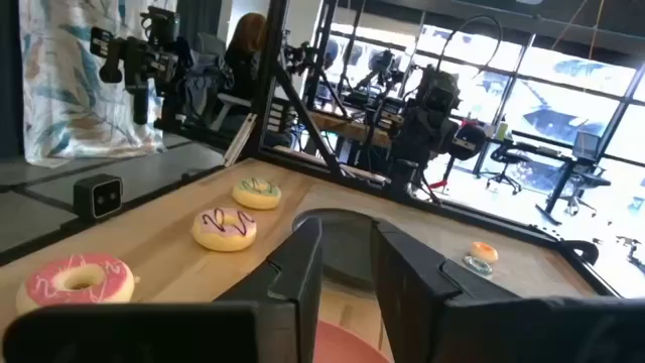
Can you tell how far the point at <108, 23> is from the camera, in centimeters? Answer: about 236.3 centimeters
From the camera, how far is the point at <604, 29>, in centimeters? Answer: about 366.9 centimeters
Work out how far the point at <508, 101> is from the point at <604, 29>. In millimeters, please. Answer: about 1168 millimeters
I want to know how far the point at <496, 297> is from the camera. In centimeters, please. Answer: about 5.9 centimeters
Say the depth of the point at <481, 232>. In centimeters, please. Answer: about 70.7 centimeters
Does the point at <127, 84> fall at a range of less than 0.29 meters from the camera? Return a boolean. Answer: false
